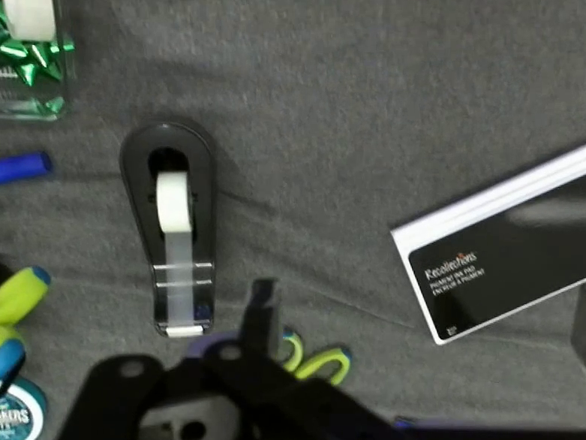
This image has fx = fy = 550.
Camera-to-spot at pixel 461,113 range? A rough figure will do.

44cm

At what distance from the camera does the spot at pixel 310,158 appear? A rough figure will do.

44cm

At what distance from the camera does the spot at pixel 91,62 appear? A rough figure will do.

40cm

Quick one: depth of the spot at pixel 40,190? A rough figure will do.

44cm

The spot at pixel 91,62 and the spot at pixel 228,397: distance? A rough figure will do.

36cm

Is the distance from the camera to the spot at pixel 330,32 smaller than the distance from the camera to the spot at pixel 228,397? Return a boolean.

False

